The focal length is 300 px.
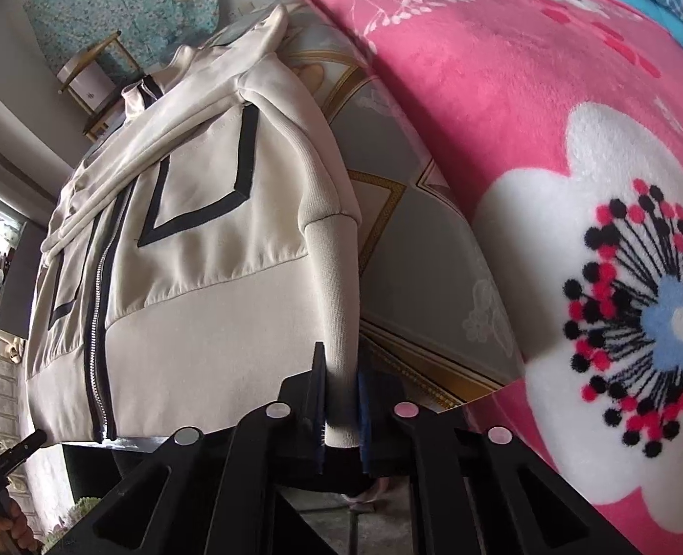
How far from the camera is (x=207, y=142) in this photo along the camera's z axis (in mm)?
236

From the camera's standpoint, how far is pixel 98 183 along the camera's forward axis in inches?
11.87

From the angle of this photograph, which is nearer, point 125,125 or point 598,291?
point 598,291

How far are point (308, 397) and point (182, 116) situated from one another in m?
0.32

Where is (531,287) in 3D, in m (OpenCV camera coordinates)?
(0.098, 0.005, 0.134)

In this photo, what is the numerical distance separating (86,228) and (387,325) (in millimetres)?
378

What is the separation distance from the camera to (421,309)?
13.1cm

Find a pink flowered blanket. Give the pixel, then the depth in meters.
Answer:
(556, 104), 0.122 meters

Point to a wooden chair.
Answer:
[92,57]

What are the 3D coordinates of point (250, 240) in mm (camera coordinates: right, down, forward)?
(-53, -22, 168)

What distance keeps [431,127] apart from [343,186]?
4.03 inches

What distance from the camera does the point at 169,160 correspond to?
253 mm

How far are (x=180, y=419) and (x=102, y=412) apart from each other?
0.10m

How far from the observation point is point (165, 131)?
0.26 meters

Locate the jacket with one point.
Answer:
[198, 300]

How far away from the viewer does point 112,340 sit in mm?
179

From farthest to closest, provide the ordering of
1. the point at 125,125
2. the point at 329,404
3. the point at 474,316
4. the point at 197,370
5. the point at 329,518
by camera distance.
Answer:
the point at 329,518 → the point at 125,125 → the point at 197,370 → the point at 474,316 → the point at 329,404

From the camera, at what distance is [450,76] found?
6.85 inches

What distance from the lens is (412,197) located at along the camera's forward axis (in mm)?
152

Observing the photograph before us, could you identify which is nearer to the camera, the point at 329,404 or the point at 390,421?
the point at 390,421
